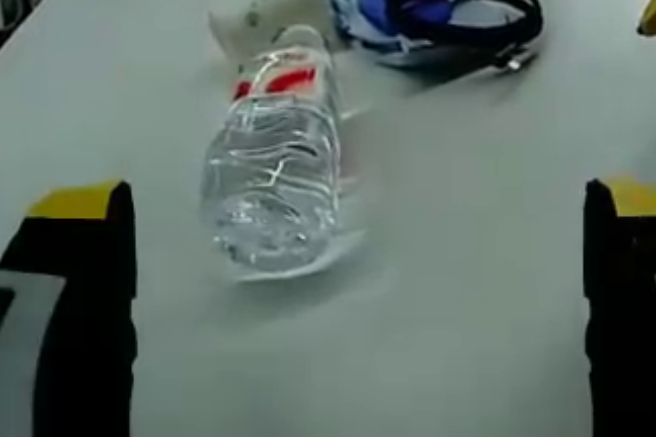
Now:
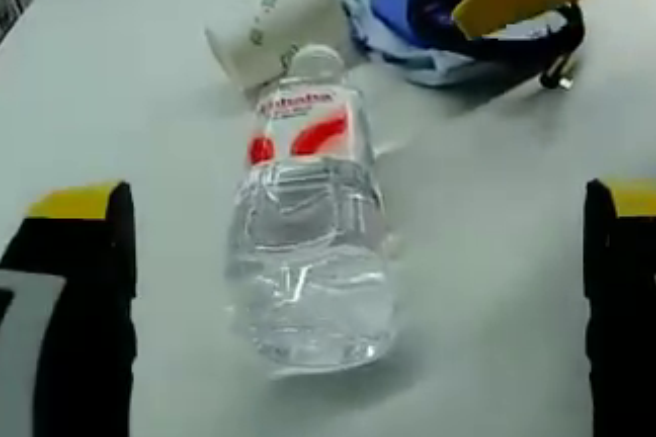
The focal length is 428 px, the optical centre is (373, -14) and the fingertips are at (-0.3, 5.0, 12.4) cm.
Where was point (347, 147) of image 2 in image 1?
[311, 90]
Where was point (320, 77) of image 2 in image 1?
[300, 45]
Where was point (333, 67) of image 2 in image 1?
[313, 42]
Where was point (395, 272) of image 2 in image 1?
[350, 203]
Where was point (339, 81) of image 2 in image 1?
[315, 48]
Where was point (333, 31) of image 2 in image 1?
[317, 17]
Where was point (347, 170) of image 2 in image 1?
[309, 105]
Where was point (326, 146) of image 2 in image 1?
[295, 88]
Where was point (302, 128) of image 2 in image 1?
[276, 74]
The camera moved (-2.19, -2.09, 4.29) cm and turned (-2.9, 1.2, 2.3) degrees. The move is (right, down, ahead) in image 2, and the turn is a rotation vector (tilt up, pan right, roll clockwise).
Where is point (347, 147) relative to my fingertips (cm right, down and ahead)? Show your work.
Same point in image 1: (311, 90)
Lens distortion: small
Corrected for the turn = (311, 90) rotated by (2.9, -1.2, -2.3) degrees = (306, 70)
Shift in y = 70 − 147 = -77 px
Pixels from centre = 70 − (-14) = 84 px
Depth = (focal length × move down − pixels from centre × move ahead) / shift = (428 × (-2.09) − 84 × 4.29) / (-77) = (-894.52 − 360.36) / (-77) = -1254.88 / (-77) = 16.3 cm
Right of the camera ≈ -1.0 cm
Down from the camera ≈ 6.5 cm
Offset = (right, down, depth) − fingertips = (-1.0, 6.5, 16.3) − (-0.3, 5.0, 12.4) = (-0.7, 1.5, 3.9) cm
Between the fingers? no
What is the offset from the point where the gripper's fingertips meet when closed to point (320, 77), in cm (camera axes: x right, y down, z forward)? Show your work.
Same point in image 1: (300, 45)
Lens distortion: small
Corrected for the turn = (300, 45) rotated by (2.9, -1.2, -2.3) degrees = (293, 26)
Shift in y = 26 − 77 = -51 px
Pixels from centre = 26 − (-14) = 40 px
Depth = (focal length × move down − pixels from centre × move ahead) / shift = (428 × (-2.09) − 40 × 4.29) / (-51) = (-894.52 − 171.6) / (-51) = -1066.12 / (-51) = 20.9 cm
Right of the camera = (x − centre x) × depth / focal length = (320 − 373) × 20.9 / 428 = -2.6 cm
Down from the camera = (y − centre y) × depth / focal length = (77 − (-14)) × 20.9 / 428 = 4.4 cm
Offset = (right, down, depth) − fingertips = (-2.6, 4.4, 20.9) − (-0.3, 5.0, 12.4) = (-2.3, -0.6, 8.5) cm
Between the fingers? no
